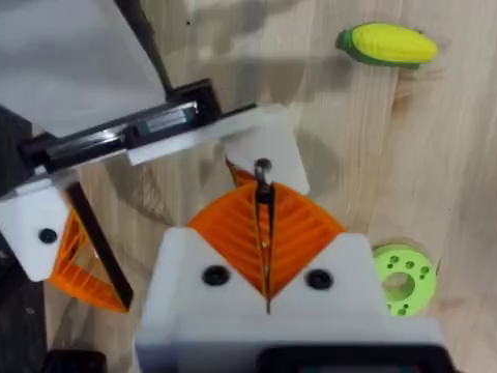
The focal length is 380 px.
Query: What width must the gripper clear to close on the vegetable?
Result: 3.5 centimetres
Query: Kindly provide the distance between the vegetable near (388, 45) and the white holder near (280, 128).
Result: 19.1 centimetres
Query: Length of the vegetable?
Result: 9.0 centimetres
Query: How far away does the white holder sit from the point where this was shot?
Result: 20.6 centimetres
